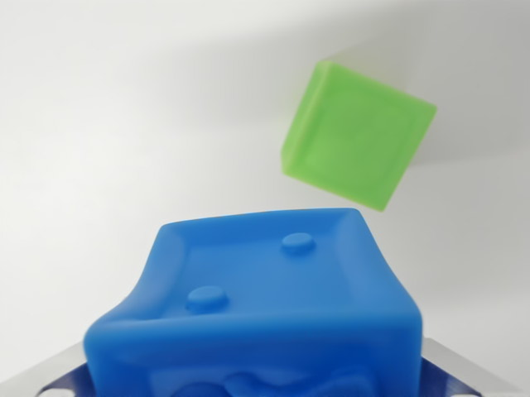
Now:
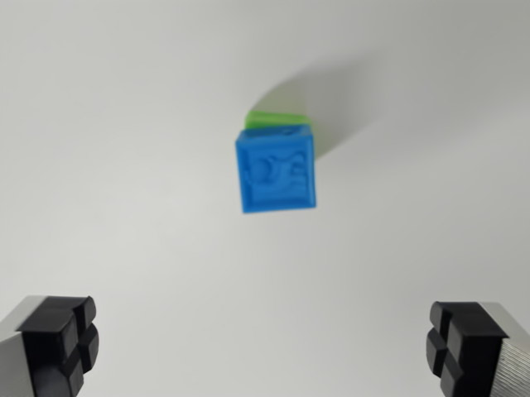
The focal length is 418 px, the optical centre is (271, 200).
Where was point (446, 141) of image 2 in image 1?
out of view
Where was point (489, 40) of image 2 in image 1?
out of view
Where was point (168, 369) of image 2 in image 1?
out of view
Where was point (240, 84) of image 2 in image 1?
[322, 14]
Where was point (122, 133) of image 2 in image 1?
[101, 29]
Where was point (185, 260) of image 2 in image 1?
[141, 264]
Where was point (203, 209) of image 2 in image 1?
[194, 194]
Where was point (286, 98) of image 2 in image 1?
[385, 60]
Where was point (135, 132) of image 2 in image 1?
[123, 35]
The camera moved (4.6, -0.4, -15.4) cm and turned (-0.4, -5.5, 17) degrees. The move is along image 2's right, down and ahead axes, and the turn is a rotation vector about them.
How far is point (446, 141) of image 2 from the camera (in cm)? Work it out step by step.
Match in image 1: out of view, so can't triangulate
Depth ≈ 39.0 cm
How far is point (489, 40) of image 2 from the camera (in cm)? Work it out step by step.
Match in image 1: out of view, so can't triangulate
Depth ≈ 36.4 cm
